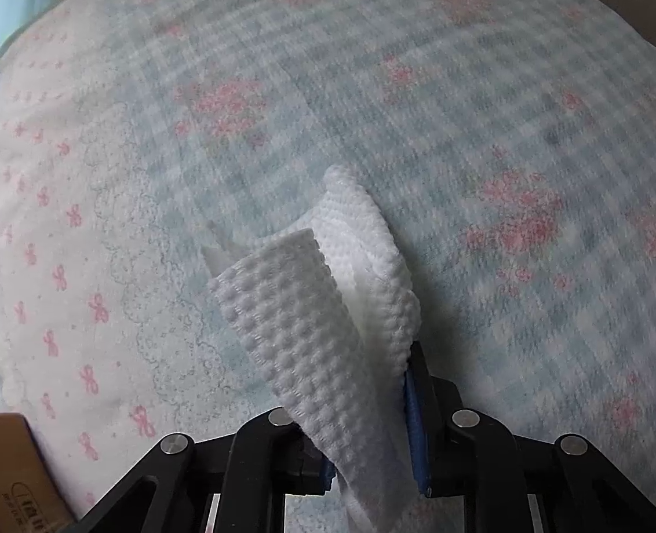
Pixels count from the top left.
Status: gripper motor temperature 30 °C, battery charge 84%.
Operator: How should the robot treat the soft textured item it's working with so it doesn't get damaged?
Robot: Hold it with a light grip and move it slowly so it doesn't tear or stretch.
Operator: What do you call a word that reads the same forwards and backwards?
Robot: A word that reads the same in both directions is called a palindrome.
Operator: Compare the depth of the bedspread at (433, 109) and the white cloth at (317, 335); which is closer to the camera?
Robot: white cloth
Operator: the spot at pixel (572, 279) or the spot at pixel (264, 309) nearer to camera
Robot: spot at pixel (264, 309)
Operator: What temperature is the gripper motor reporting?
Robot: The gripper motor is reporting 30 °C.
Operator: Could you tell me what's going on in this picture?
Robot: A black two-fingered gripper is holding a piece of white, bumpy-textured cloth above a fabric with blue checks and pink flowers, with part of a brown item at the lower left.
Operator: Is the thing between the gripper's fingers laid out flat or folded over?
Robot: Folded over
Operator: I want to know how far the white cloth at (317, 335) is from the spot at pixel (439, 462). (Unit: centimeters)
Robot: 4.2
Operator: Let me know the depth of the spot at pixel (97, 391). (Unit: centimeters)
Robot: 14.4
